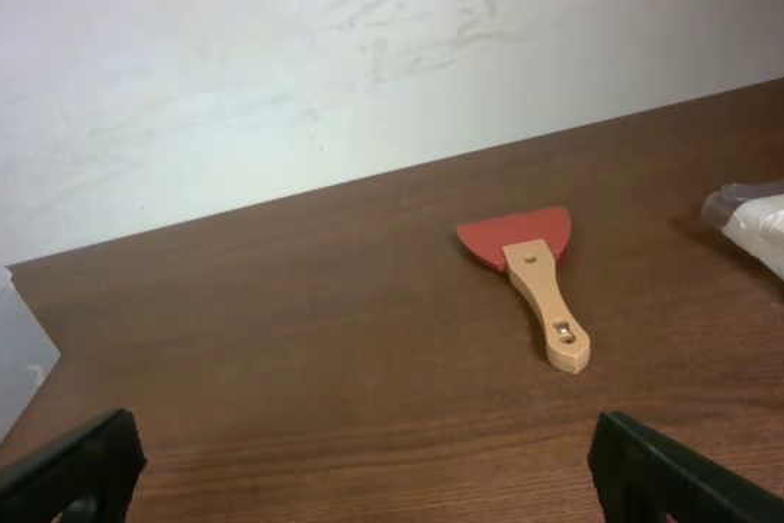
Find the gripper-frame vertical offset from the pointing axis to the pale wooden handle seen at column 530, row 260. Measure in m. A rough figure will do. 0.08 m down
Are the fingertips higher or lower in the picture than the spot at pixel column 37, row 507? higher
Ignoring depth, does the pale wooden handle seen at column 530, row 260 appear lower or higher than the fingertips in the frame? higher
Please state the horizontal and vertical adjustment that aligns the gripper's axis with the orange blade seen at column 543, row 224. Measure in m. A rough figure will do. 0.16 m right, 0.08 m down
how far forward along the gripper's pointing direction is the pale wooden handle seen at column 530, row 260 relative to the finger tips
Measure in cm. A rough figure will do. about 27 cm
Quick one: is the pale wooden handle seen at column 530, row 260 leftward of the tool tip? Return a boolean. false
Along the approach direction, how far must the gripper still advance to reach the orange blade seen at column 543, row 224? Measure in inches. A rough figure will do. about 13 in
